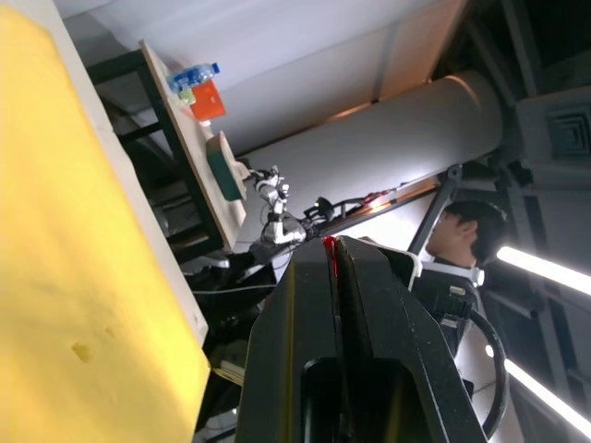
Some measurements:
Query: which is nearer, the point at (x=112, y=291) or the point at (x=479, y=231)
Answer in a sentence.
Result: Out of the point at (x=112, y=291) and the point at (x=479, y=231), closest to the camera is the point at (x=112, y=291).
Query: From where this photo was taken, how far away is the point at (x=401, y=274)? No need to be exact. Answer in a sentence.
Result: Seen from the camera, the point at (x=401, y=274) lies at a depth of 20 centimetres.
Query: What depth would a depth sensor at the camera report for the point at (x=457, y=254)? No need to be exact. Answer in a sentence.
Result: The point at (x=457, y=254) lies at roughly 107 centimetres from the camera.
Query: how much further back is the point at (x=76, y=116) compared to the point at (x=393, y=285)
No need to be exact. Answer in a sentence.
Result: Relative to the point at (x=393, y=285), the point at (x=76, y=116) is further back by 37 centimetres.
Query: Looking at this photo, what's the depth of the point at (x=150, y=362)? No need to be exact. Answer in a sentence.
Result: The distance from the camera to the point at (x=150, y=362) is 38 centimetres.
